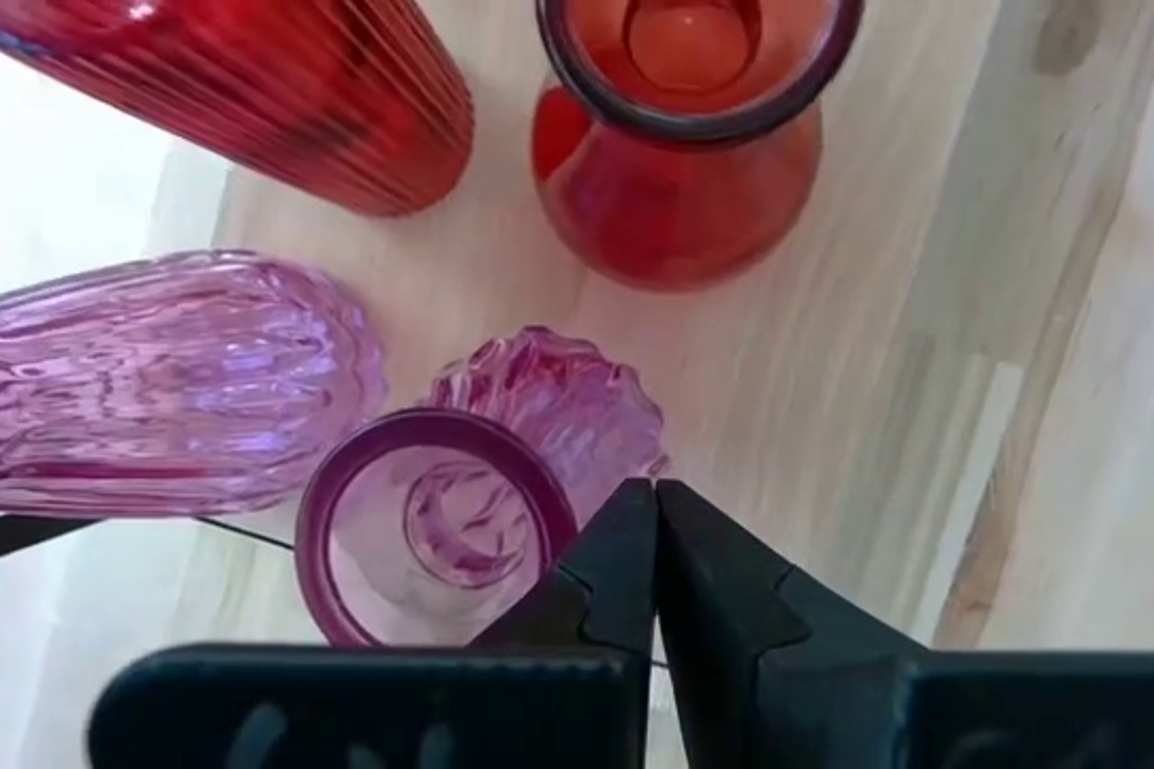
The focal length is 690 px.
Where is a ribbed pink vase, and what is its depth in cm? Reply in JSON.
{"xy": [125, 385], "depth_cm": 12.6}
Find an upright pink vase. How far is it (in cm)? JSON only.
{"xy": [439, 526], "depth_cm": 12.7}
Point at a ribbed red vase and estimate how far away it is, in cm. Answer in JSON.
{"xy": [231, 88], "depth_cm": 10.4}
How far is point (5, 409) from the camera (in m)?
0.105
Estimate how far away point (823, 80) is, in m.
0.089
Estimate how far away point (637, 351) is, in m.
0.195
